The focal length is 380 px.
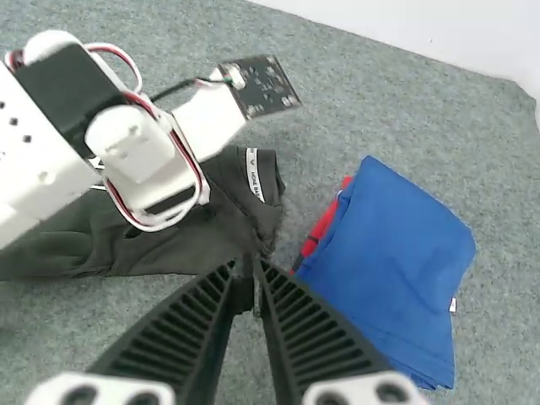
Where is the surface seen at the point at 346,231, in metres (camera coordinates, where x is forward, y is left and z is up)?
(0.337, -0.061, -0.026)

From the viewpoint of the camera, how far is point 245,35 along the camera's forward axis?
46.2 centimetres

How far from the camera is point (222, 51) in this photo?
0.442m

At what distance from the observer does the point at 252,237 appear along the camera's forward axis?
1.173 ft

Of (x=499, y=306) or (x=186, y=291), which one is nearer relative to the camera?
(x=186, y=291)

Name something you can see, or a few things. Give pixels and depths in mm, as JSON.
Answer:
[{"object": "folded blue shirt", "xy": [396, 261], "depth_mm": 342}]

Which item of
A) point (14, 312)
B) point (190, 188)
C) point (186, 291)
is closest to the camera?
point (186, 291)

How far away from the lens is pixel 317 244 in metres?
0.363

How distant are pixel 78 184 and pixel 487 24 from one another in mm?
545

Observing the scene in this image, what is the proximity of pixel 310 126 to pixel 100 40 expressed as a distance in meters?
0.239

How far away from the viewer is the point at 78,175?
14.4cm

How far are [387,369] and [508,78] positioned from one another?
634 millimetres

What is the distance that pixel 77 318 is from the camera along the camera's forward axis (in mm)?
290

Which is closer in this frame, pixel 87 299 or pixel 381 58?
pixel 87 299

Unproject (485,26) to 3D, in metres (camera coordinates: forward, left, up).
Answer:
(0.500, -0.272, 0.232)

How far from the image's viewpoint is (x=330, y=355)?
0.278 ft

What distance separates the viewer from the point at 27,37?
37.4 centimetres

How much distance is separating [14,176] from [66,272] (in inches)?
7.40
